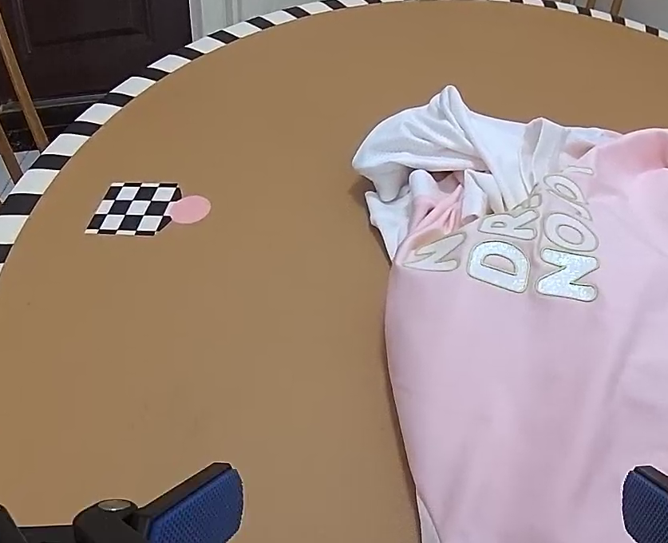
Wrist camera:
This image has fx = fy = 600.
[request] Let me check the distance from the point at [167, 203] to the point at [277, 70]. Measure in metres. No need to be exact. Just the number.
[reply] 0.20
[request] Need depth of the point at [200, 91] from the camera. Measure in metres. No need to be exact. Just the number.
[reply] 0.52
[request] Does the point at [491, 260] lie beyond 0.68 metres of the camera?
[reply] no
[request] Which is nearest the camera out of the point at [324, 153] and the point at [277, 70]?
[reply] point at [324, 153]
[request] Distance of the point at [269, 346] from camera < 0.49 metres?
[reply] yes
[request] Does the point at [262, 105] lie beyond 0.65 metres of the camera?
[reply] no
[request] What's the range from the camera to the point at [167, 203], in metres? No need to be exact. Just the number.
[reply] 0.41
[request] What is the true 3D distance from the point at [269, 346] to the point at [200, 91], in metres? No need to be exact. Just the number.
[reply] 0.29
